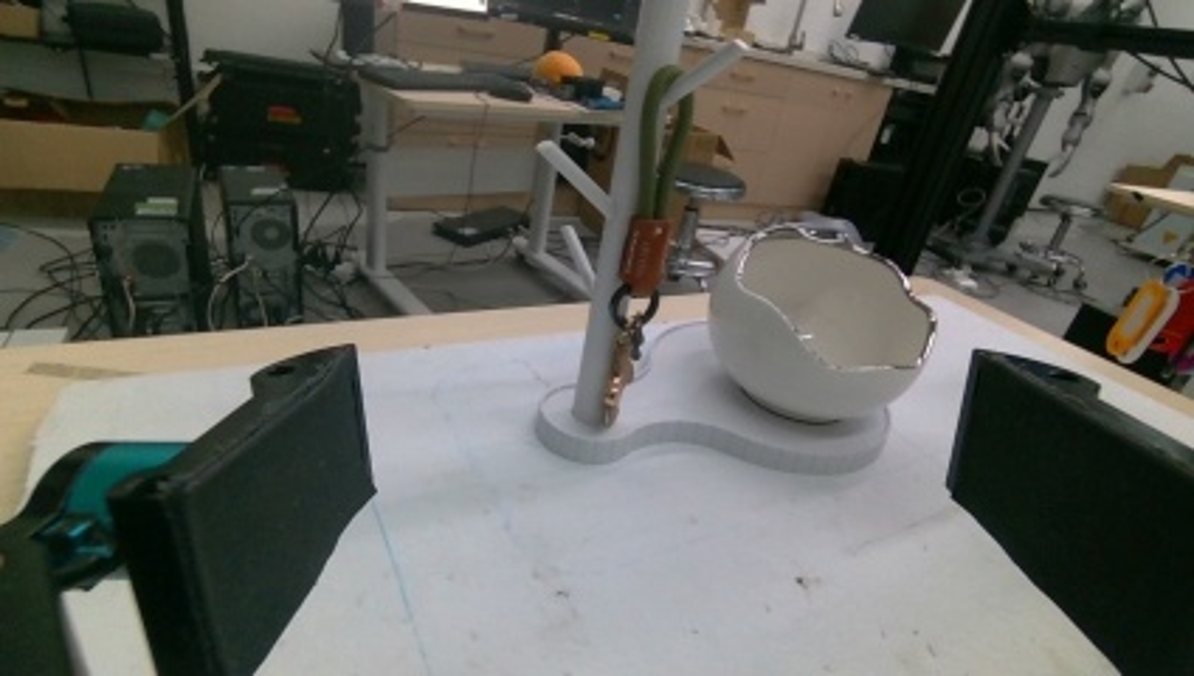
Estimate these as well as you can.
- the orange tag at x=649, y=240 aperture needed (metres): 0.022
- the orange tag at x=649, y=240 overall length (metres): 0.038
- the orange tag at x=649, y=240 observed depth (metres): 0.285
